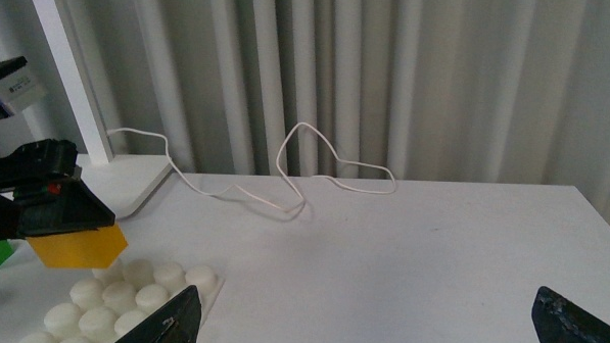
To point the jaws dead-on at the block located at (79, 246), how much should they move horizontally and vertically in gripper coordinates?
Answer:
You'd move 19.1 cm left and 10.6 cm down.
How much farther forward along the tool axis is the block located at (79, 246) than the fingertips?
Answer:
About 16.7 cm.
